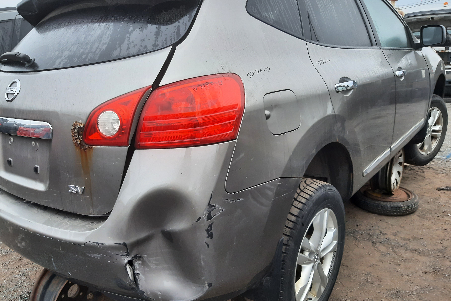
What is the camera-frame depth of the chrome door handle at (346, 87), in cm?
169.6
